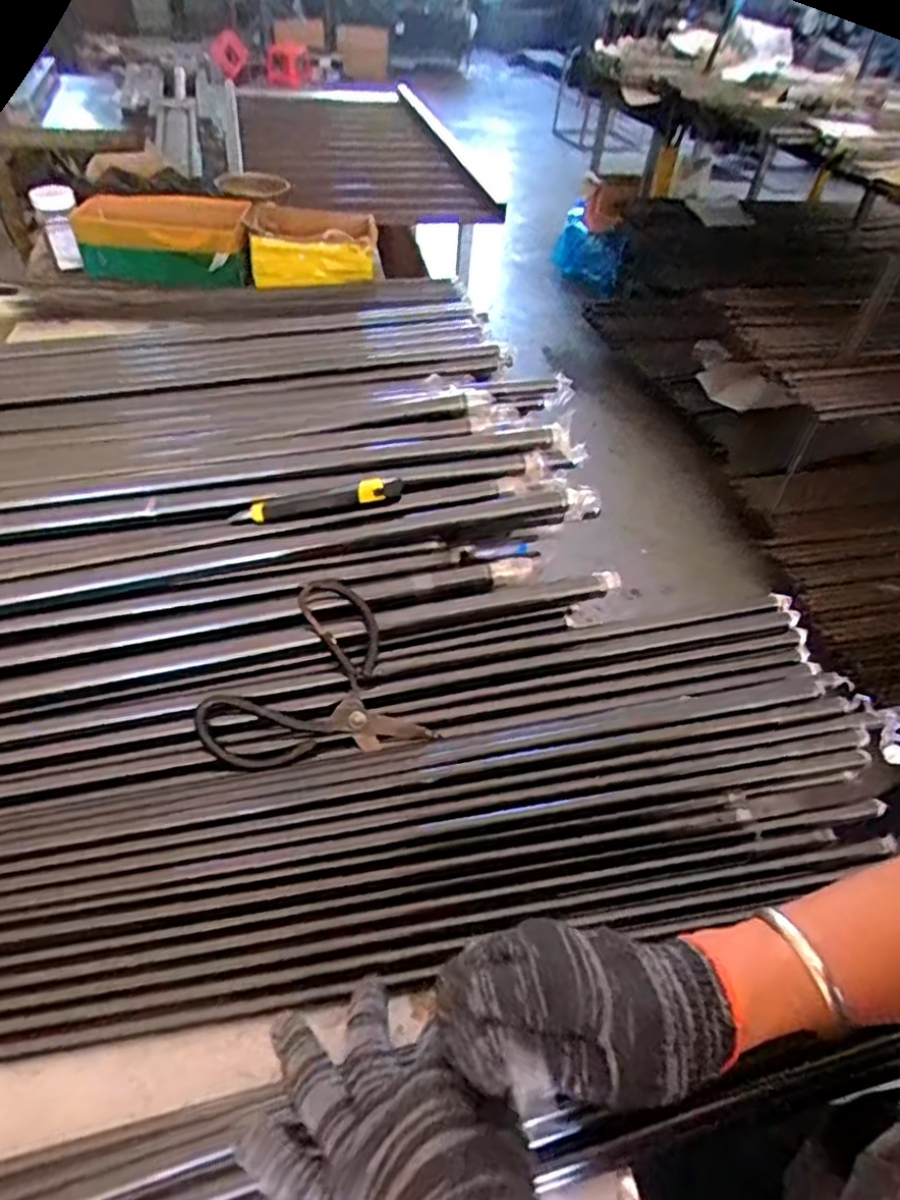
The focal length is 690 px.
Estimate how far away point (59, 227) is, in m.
1.096
